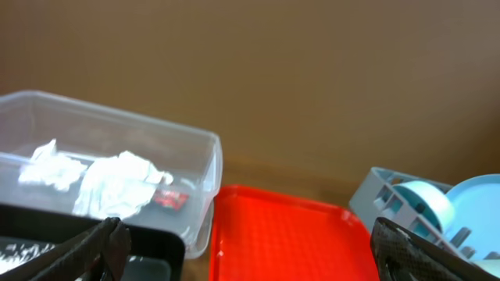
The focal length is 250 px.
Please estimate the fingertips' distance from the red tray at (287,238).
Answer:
About 35.4 centimeters
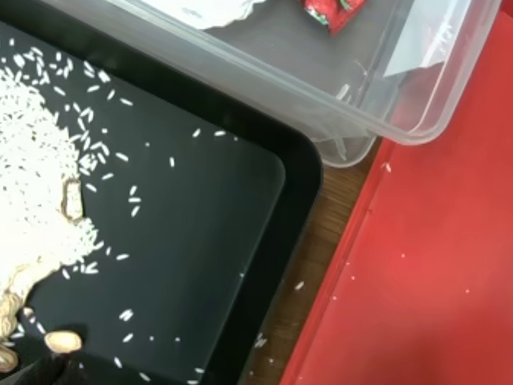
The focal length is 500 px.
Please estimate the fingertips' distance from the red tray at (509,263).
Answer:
About 30.7 centimeters
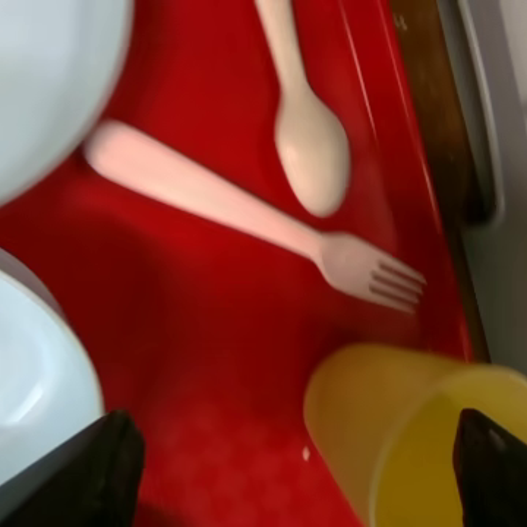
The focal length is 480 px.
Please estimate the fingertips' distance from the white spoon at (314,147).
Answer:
About 14.2 centimeters
